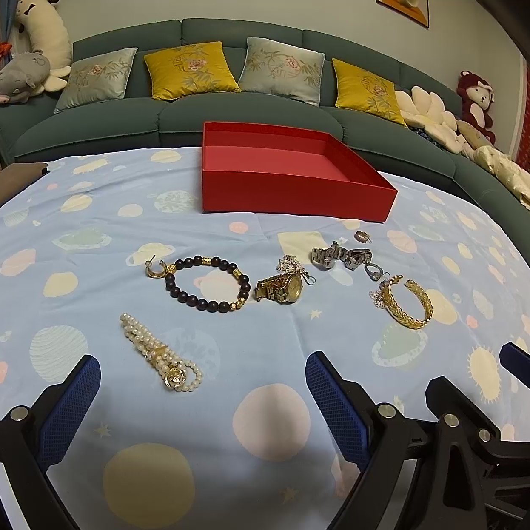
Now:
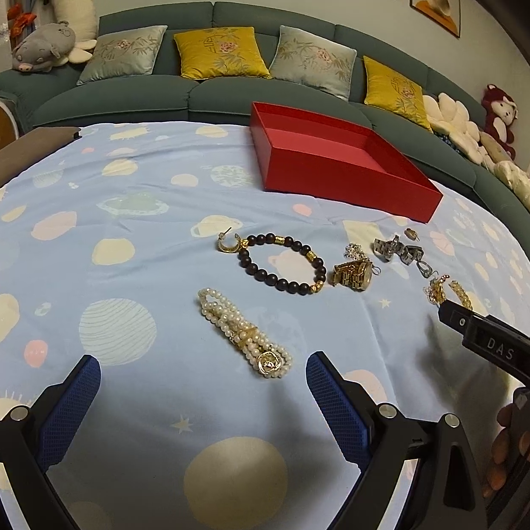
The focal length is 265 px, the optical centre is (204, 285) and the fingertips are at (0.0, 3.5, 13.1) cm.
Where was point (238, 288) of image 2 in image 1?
[159, 311]
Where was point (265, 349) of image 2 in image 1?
[173, 366]
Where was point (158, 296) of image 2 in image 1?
[92, 322]
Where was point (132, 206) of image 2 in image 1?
[80, 240]
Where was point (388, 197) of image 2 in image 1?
[336, 202]
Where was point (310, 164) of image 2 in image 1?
[247, 181]
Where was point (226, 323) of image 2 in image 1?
[141, 343]
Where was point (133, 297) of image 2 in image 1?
[72, 324]
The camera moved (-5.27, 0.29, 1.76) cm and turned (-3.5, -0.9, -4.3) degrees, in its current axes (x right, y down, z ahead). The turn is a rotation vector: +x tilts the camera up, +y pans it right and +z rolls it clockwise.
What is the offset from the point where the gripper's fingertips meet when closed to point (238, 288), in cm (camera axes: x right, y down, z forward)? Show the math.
Match in image 1: (159, 311)
Lens distortion: small
With the camera's turn undone = (159, 311) rotated by (3.5, 0.9, 4.3) degrees = (162, 291)
Disparity in x = 162 - 238 = -76 px
Pixels from centre = 162 - 204 = -42 px
Depth = (focal length · move right - pixels from centre · move ahead) / disparity = (265 · (-5.27) - (-42) · 1.76) / (-76) = (-1396.55 - (-73.92)) / (-76) = -1322.63 / (-76) = 17.4 cm
Right of the camera = (x - centre x) · depth / focal length = (238 - 204) · 17.4 / 265 = 2.2 cm
Down from the camera = (y - centre y) · depth / focal length = (288 - 285) · 17.4 / 265 = 0.2 cm
Offset = (right, down, depth) - fingertips = (2.2, 0.2, 17.4) - (0.0, 3.5, 13.1) = (2.2, -3.3, 4.3) cm
Is that point where the fingertips would close? no
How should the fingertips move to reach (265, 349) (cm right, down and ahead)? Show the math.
Match in image 1: (173, 366)
Lens distortion: small
With the camera's turn undone = (173, 366) rotated by (3.5, 0.9, 4.3) degrees = (172, 346)
Disparity in x = 172 - 265 = -93 px
Pixels from centre = 172 - 204 = -32 px
Depth = (focal length · move right - pixels from centre · move ahead) / disparity = (265 · (-5.27) - (-32) · 1.76) / (-93) = (-1396.55 - (-56.32)) / (-93) = -1340.23 / (-93) = 14.4 cm
Right of the camera ≈ 3.5 cm
Down from the camera ≈ 3.7 cm
Offset = (right, down, depth) - fingertips = (3.5, 3.7, 14.4) - (0.0, 3.5, 13.1) = (3.5, 0.2, 1.3) cm
Is that point where the fingertips would close? maybe
